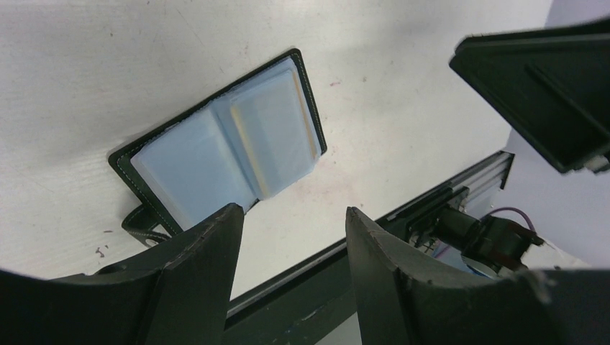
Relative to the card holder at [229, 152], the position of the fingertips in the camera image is lower.
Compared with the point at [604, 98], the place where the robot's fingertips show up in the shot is lower.
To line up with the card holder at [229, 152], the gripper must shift left.
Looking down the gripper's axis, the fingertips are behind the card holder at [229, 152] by 8.4 cm.
